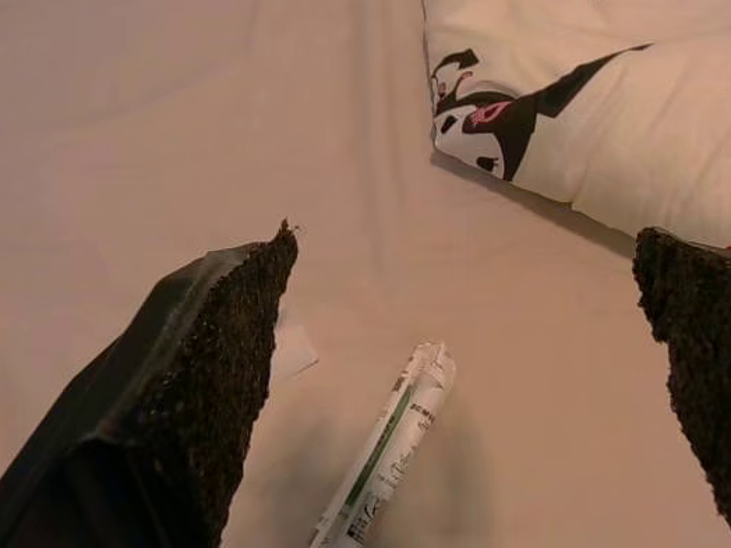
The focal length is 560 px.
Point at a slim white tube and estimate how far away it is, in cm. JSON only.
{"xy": [388, 442], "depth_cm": 31.2}
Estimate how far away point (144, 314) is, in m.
0.072
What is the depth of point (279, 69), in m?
0.523
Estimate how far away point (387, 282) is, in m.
0.382
